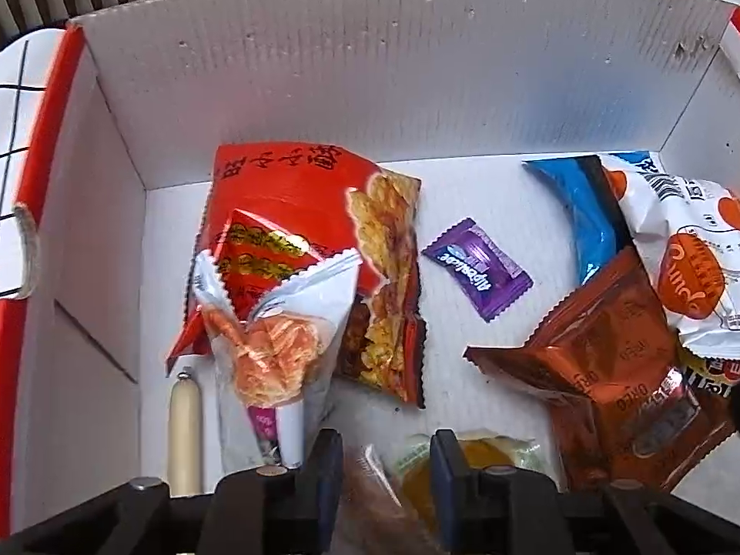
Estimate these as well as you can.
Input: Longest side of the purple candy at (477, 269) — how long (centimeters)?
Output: 4.3 centimeters.
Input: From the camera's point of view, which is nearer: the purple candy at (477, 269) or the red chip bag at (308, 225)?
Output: The red chip bag.
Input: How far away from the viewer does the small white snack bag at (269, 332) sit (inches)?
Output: 6.4 inches.
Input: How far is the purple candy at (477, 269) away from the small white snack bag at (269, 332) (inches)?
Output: 4.4 inches.
